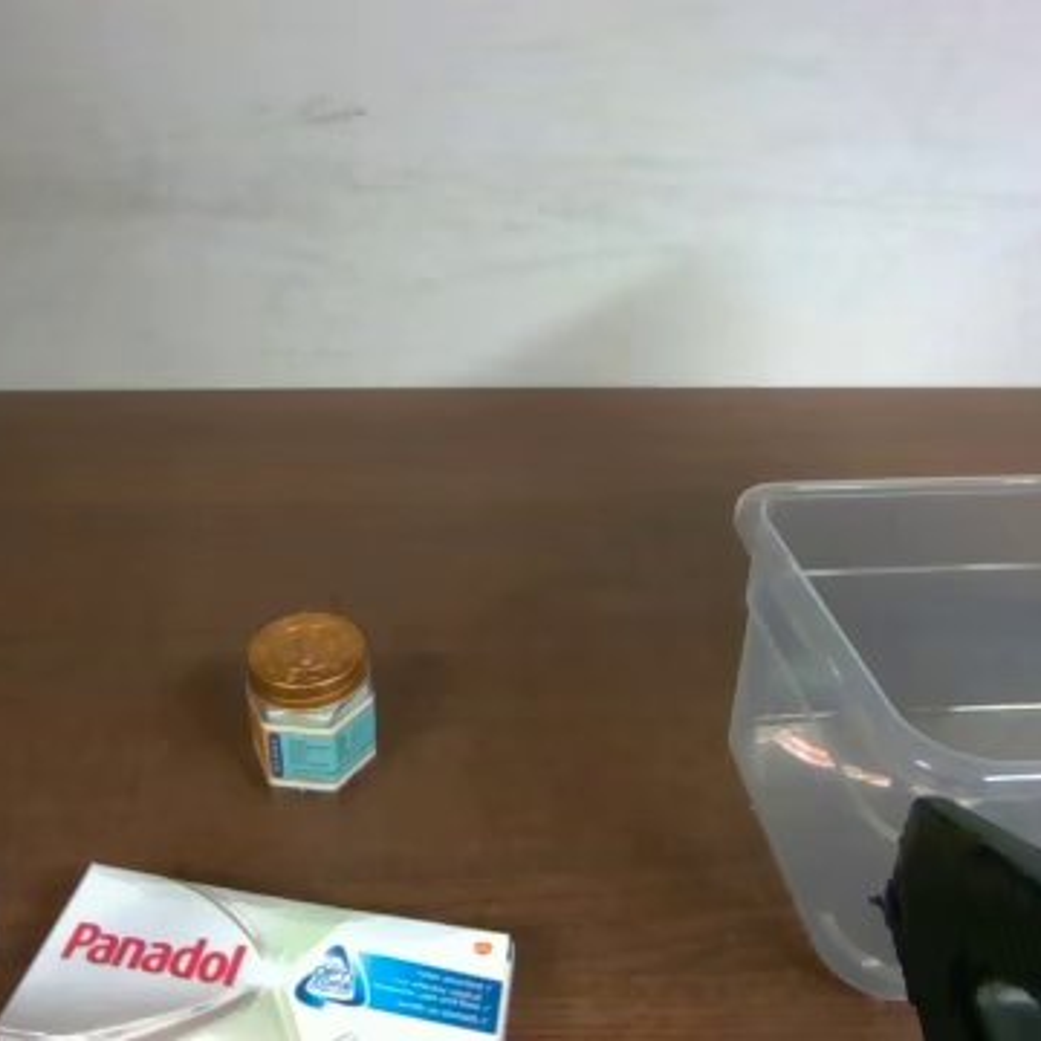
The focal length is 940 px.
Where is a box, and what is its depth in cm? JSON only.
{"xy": [177, 958], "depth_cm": 23.8}
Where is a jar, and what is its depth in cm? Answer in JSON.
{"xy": [307, 652], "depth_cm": 31.0}
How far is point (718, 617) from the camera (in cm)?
41.1
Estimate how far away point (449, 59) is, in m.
0.533
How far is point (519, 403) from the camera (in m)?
0.609
